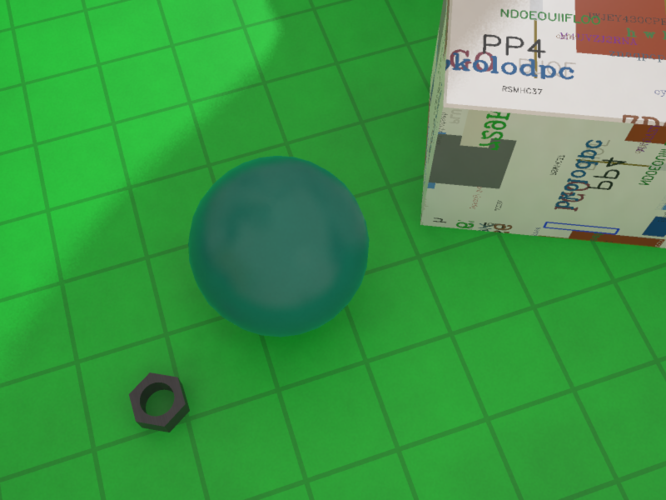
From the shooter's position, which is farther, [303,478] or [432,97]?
[432,97]

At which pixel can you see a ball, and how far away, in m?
(278, 246), 0.217 m

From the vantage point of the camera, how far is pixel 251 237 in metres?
0.218

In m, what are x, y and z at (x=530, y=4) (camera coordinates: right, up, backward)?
(0.059, 0.073, -0.232)

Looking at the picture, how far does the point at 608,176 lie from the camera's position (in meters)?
0.238

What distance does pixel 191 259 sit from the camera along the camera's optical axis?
0.235 meters

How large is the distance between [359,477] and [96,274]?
0.115 meters

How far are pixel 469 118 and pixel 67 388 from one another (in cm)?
15.5

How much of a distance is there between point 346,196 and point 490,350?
0.074 metres

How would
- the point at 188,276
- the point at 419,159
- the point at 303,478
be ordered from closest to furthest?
the point at 303,478 → the point at 188,276 → the point at 419,159

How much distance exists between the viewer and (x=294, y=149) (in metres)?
0.295

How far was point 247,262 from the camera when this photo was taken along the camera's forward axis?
0.218 metres

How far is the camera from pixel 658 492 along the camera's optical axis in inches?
9.39

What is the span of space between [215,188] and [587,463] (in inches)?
5.65

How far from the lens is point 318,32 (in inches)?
12.62

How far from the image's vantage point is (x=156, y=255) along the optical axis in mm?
276

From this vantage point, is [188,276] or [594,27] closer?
[594,27]

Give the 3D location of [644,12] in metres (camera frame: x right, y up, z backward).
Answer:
(0.093, 0.071, -0.230)
